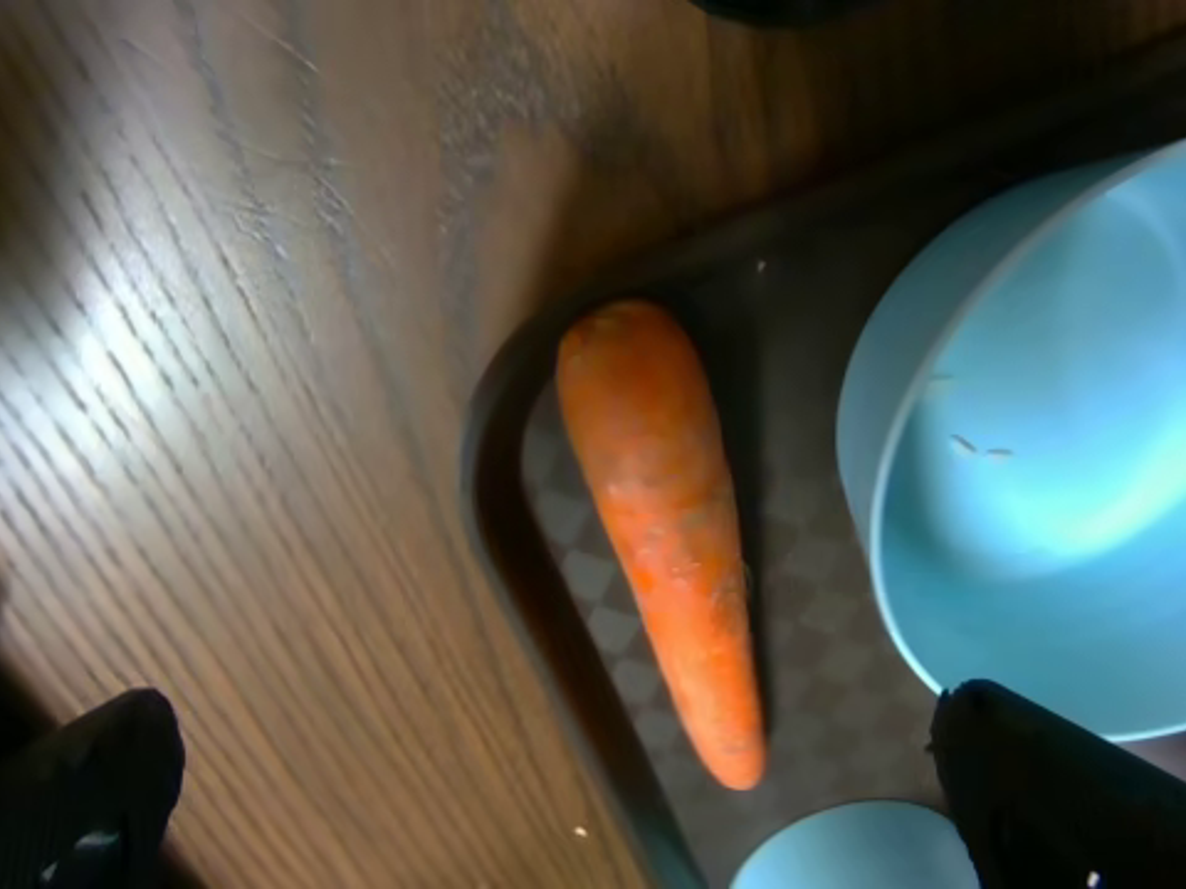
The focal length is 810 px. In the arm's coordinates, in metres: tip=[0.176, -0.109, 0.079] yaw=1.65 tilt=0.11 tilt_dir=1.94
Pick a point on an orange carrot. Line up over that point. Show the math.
Orange carrot: pixel (665, 534)
Going straight down, the gripper lands at: (513, 429)
Offset right in the image ≈ 0.030 m
Offset up in the image ≈ -0.016 m
Image right, in the arm's axes = (cos(yaw), sin(yaw)) = (cos(1.65), sin(1.65)) = (-0.079, 0.997)
Image up, in the arm's axes = (-sin(yaw), cos(yaw)) = (-0.997, -0.079)
Move = offset right * image right + offset up * image up = 0.030 * (-0.079, 0.997) + (-0.016) * (-0.997, -0.079) = (0.014, 0.031) m
Target = tip + move = (0.176, -0.109) + (0.014, 0.031) = (0.190, -0.078) m
Length of the move = sqrt(0.014^2 + 0.031^2) = 0.034 m
Lined up already (within 0.02 m)? 0.034 >= 0.02, so no
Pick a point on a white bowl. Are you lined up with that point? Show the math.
White bowl: pixel (1110, 423)
Going straight down, the gripper lands at: (513, 429)
Offset right in the image ≈ 0.138 m
Offset up in the image ≈ -0.001 m
Image right, in the arm's axes = (cos(yaw), sin(yaw)) = (cos(1.65), sin(1.65)) = (-0.079, 0.997)
Image up, in the arm's axes = (-sin(yaw), cos(yaw)) = (-0.997, -0.079)
Move = offset right * image right + offset up * image up = 0.138 * (-0.079, 0.997) + (-0.001) * (-0.997, -0.079) = (-0.010, 0.138) m
Target = tip + move = (0.176, -0.109) + (-0.010, 0.138) = (0.166, 0.029) m
Length of the move = sqrt((-0.010)^2 + 0.138^2) = 0.138 m
Lined up (within 0.02 m)? 0.138 >= 0.02, so no
